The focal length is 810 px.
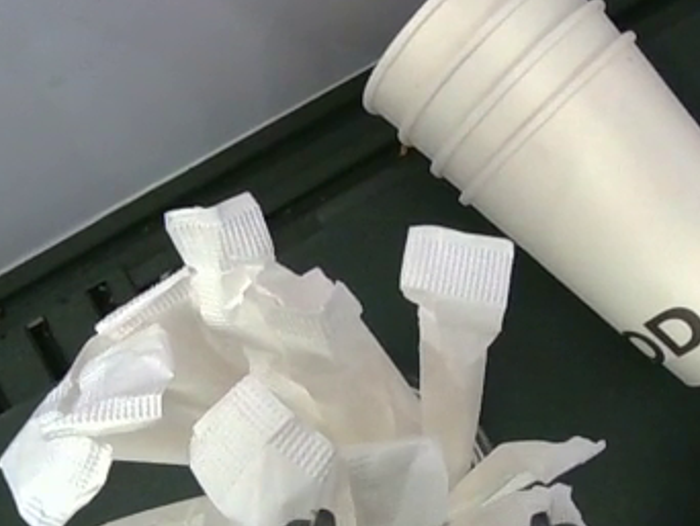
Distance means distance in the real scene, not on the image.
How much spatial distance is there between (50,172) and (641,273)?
0.236m

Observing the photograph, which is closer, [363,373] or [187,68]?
[363,373]

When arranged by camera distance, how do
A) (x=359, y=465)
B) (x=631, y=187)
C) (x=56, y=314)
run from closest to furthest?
(x=359, y=465)
(x=631, y=187)
(x=56, y=314)

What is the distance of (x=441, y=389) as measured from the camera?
12.7 centimetres

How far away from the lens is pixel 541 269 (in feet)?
1.085

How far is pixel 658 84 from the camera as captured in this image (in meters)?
0.270

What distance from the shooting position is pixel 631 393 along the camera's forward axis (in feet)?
1.039

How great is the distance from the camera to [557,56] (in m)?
0.257

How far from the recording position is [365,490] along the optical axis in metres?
0.108

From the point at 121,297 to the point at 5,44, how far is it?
126mm

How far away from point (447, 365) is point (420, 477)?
19 mm

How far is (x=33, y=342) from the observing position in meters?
0.352

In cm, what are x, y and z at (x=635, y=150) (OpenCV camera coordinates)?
(9.4, -3.7, 25.7)

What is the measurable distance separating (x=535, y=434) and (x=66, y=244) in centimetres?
22.8

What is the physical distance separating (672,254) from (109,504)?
0.769 feet

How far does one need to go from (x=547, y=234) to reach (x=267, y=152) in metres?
0.156

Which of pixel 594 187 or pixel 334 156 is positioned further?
pixel 334 156

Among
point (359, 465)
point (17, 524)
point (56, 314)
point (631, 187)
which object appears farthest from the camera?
point (56, 314)

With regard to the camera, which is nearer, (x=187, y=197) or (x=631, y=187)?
(x=631, y=187)

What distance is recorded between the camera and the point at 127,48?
29.8cm

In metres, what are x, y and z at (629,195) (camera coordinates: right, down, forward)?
(0.092, -0.022, 0.257)

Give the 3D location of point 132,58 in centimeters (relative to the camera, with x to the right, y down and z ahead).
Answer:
(-7.9, -7.5, 30.4)

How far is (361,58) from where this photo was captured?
384 millimetres
